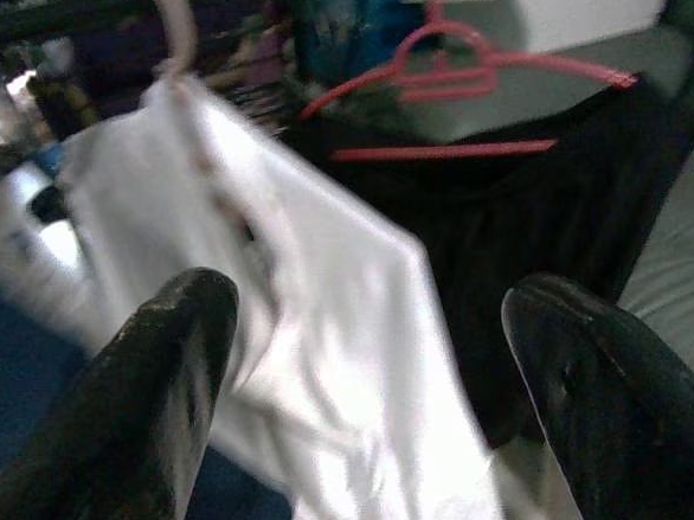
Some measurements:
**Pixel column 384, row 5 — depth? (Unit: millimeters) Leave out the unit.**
1027

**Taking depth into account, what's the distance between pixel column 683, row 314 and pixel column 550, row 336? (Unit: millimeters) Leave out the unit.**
586

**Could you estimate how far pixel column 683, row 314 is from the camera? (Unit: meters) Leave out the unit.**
0.554

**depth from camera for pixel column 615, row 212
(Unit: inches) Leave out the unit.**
15.0

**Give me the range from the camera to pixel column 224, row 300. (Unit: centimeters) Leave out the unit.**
9.4

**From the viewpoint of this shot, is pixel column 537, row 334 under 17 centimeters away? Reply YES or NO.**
YES

